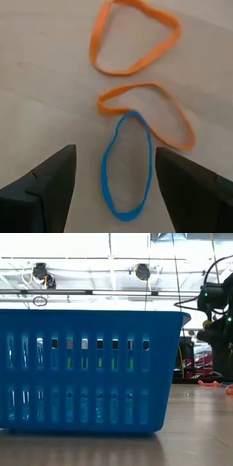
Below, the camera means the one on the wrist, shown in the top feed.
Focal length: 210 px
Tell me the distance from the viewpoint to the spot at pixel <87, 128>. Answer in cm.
Approx. 14.8 cm.

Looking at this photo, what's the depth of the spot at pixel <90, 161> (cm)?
Approx. 14.8 cm.

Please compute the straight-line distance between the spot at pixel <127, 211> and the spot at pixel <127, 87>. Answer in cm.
Approx. 8.8 cm.

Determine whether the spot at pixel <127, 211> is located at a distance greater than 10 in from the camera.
No.

